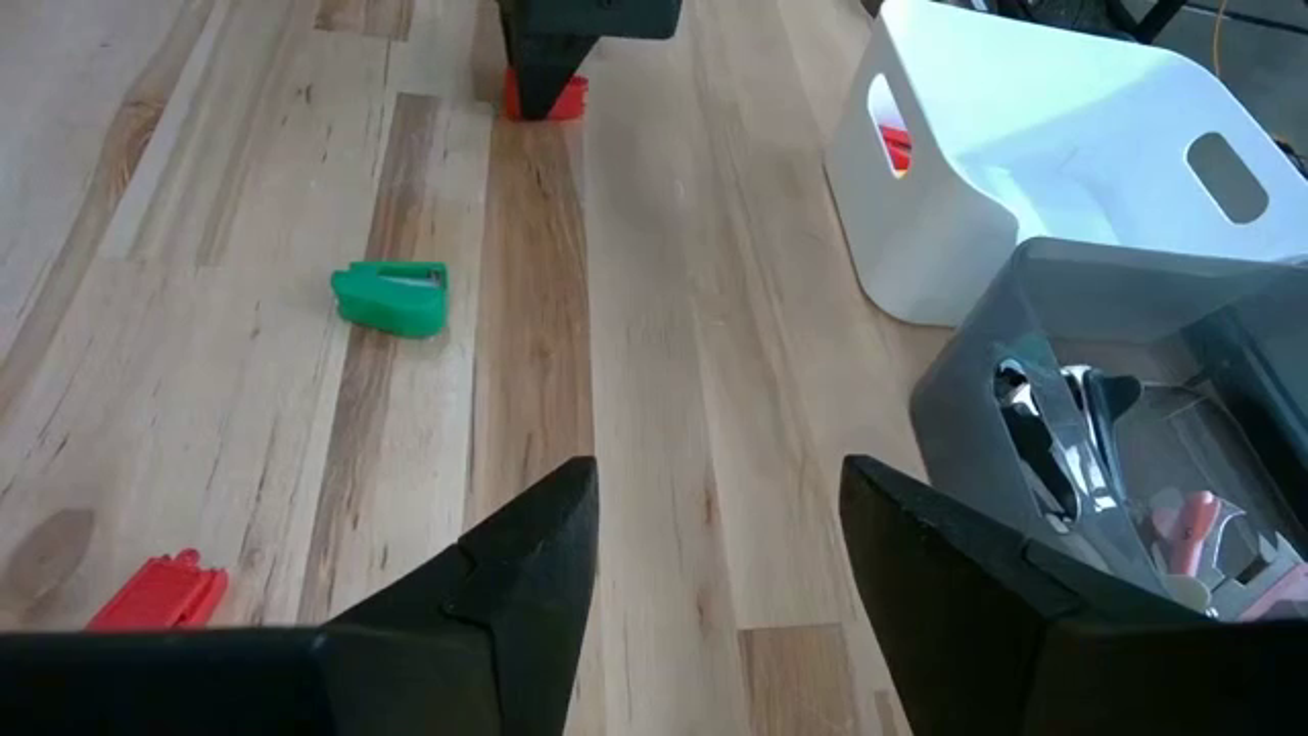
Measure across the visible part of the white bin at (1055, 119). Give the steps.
Physical size ≈ 20.9 cm
Edges: (831, 180), (1234, 102)
Size in the image = √((1234 - 831)² + (180 - 102)²) = 410 px
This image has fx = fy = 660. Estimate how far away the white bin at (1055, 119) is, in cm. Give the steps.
Distance from the camera = focal length · physical size / size in the image = 660 · 20.9 / 410 = 33.6 cm
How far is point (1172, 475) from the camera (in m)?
0.291
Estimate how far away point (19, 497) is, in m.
0.186
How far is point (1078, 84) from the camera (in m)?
0.347
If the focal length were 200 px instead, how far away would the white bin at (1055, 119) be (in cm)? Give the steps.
Distance from the camera = focal length · physical size / size in the image = 200 · 20.9 / 410 = 10.2 cm
